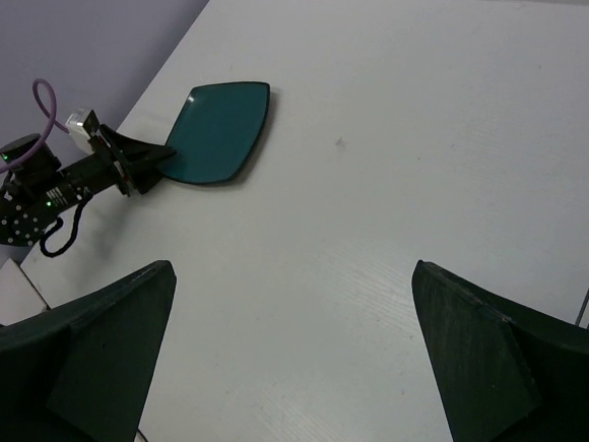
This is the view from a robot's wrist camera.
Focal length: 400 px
[request] What depth does the camera see the teal plate @ (218, 133) at?
[reply] About 0.613 metres
[request] Between point (527, 288) and point (114, 291), what's closest to the camera?
[reply] Point (114, 291)
[request] camera to point (485, 144) longer than camera to point (484, 319)?
[reply] Yes
[request] Depth estimate for point (413, 161), please.
[reply] About 0.469 metres
[request] What distance is there between the teal plate @ (218, 133) and point (461, 437)?
[reply] About 0.565 metres
[request] Check whether the distance from the camera to point (243, 109) is below 0.98 metres.
[reply] Yes
[request] What's the range from the camera to point (461, 437)?
[reply] About 0.107 metres
